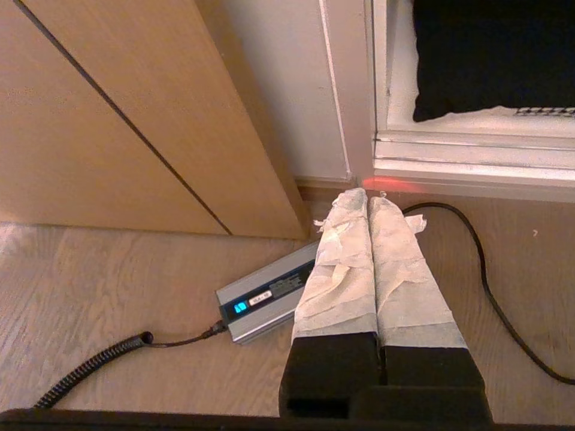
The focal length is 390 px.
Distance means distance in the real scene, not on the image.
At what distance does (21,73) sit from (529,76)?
2.590ft

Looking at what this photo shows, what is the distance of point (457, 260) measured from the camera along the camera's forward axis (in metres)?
0.738

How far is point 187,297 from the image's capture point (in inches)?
32.59

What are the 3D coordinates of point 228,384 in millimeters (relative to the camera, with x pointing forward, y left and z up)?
(737, 108, -314)

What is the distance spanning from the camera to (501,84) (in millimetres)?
706

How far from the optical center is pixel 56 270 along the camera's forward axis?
92.3 centimetres

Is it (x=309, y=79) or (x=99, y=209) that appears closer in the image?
(x=309, y=79)

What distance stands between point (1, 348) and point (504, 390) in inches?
38.77

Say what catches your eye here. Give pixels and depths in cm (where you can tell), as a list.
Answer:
- wooden floor (571, 288): 67.2 cm
- black cable (499, 310)
- silver box-shaped power adapter (263, 293): 73.8 cm
- lowest white shelf (541, 122): 72.7 cm

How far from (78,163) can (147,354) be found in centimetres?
39.0

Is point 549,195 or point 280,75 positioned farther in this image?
point 549,195

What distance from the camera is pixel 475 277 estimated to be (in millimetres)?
718

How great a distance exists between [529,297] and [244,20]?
66.1 cm

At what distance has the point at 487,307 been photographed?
68.9cm

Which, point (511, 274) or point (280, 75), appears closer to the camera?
point (280, 75)

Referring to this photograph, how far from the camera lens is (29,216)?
0.916 meters

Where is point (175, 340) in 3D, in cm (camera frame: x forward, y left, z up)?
(79.5, 21.9, -24.8)

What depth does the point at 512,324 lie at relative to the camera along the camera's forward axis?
0.669 m
